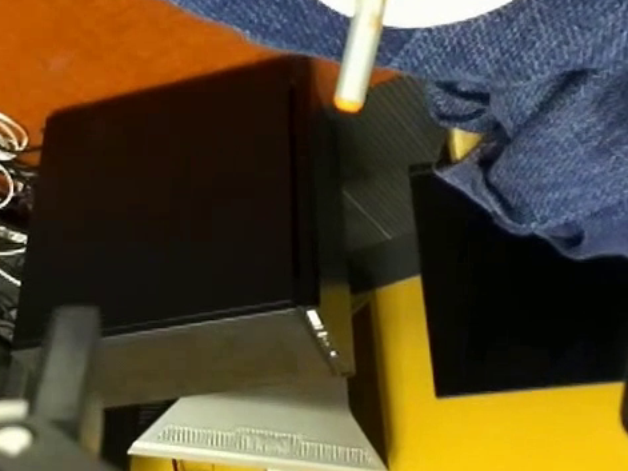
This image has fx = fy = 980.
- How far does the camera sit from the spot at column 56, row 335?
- 140 mm
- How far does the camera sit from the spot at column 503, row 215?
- 714 mm
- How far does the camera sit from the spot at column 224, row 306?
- 1278 mm
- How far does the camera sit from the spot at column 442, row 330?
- 1368 mm
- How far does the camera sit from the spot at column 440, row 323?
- 1371 mm
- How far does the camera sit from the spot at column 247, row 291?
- 1279 mm
